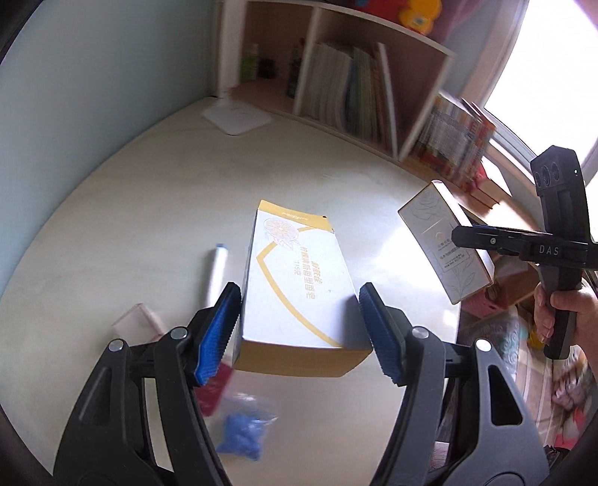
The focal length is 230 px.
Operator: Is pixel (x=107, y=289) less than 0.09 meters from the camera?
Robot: no
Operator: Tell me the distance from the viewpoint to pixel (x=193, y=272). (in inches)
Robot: 9.9 inches
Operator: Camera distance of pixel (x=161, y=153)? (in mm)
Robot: 358 millimeters
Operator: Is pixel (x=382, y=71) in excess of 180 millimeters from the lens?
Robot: yes
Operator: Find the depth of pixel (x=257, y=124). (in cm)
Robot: 43.9 centimeters
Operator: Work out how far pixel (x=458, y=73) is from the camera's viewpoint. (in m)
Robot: 0.437 meters
